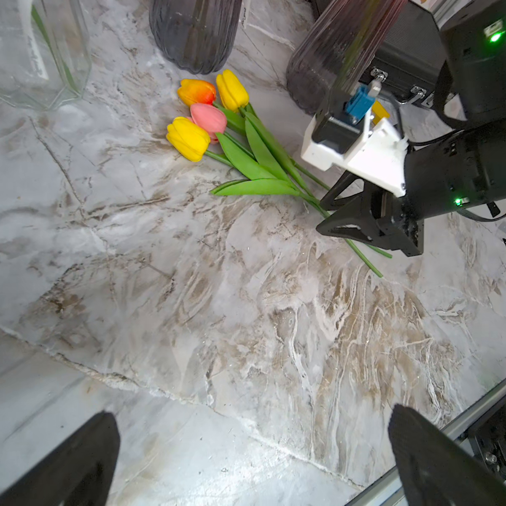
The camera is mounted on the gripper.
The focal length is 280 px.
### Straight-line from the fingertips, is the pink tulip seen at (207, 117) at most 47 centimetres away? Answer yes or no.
Yes

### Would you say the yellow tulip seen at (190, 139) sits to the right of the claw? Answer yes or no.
No

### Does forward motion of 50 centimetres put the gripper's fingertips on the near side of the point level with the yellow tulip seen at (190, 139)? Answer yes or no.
No

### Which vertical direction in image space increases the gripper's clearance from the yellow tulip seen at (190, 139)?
down

